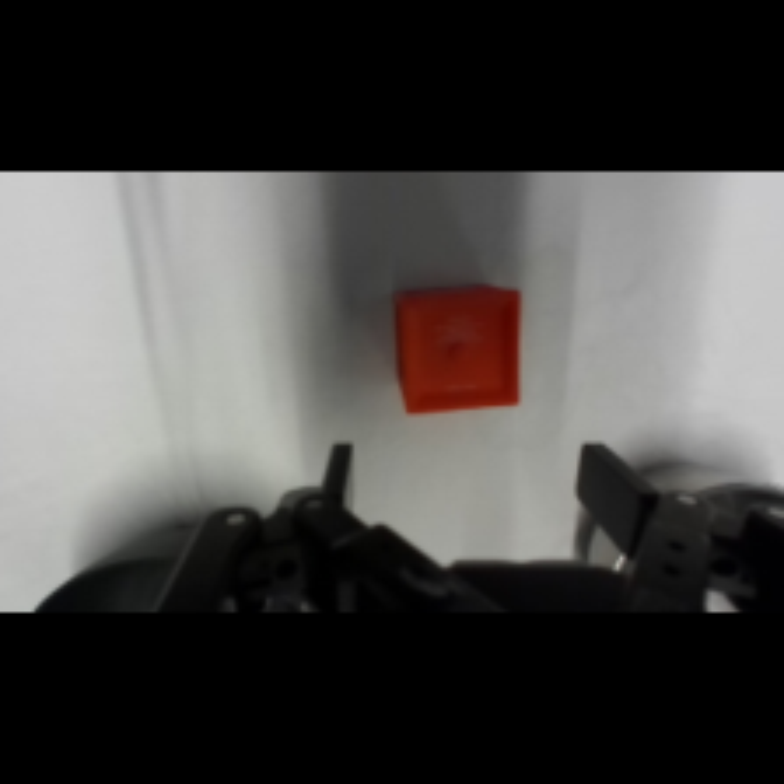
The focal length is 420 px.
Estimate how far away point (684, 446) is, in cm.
27.4
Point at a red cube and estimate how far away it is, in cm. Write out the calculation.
Position in the image: (460, 348)
Endpoints: (400, 350), (519, 350)
Size in pixels = 519 − 400 = 119 px
Physical size ≈ 5.6 cm
Distance = focal length × physical size ÷ size in pixels = 420 × 5.6 ÷ 119 = 19.8 cm
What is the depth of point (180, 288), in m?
0.23
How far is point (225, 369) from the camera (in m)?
0.25
